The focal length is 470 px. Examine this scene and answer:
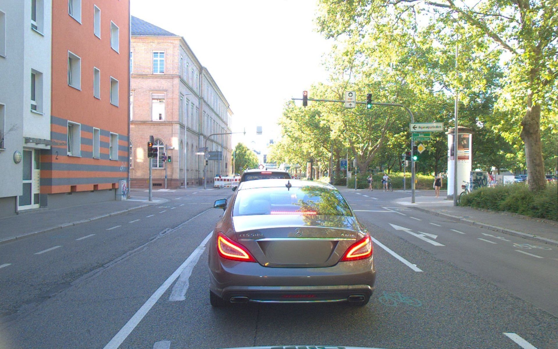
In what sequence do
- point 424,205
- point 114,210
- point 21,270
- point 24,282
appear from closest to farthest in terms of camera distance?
point 24,282 → point 21,270 → point 114,210 → point 424,205

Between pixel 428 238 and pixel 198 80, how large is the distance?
47.9 metres

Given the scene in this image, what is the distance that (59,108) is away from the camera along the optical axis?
60.3ft

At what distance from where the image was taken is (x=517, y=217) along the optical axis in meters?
16.7

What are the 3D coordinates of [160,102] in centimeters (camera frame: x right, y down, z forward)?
(-1160, -620, 4439)

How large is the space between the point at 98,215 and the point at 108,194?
763cm

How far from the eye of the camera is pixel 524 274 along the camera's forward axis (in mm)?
7514

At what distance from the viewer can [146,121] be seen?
144 feet

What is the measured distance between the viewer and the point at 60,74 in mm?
18376

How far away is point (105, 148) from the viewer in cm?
2340

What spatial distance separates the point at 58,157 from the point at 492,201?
17435 mm

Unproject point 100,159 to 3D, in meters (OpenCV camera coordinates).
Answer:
(-8.81, -0.57, 22.55)

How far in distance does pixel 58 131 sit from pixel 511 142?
19059 mm

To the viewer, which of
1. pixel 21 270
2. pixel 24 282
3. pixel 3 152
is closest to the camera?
pixel 24 282

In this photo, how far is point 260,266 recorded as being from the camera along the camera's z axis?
4.52 metres

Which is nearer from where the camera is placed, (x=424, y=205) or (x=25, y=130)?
(x=25, y=130)

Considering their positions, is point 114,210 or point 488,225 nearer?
point 488,225

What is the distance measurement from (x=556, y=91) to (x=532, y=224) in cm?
831

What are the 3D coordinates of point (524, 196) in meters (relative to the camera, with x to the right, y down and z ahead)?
(8.64, 0.84, 16.87)

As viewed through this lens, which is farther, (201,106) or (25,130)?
(201,106)

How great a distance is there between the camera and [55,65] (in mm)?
18032

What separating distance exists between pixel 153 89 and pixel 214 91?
82.2ft

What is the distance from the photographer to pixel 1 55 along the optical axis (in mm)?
14682
